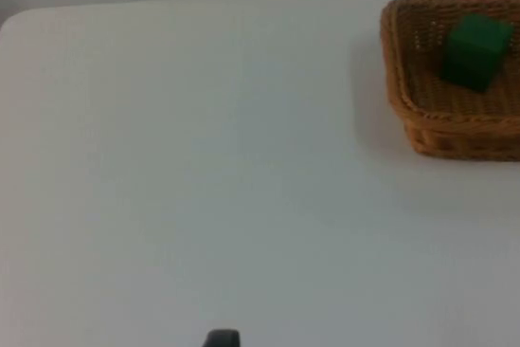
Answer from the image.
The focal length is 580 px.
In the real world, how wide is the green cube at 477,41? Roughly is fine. 5 cm
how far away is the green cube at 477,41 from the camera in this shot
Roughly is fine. 55 cm
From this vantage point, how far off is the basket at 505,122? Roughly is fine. 47 cm
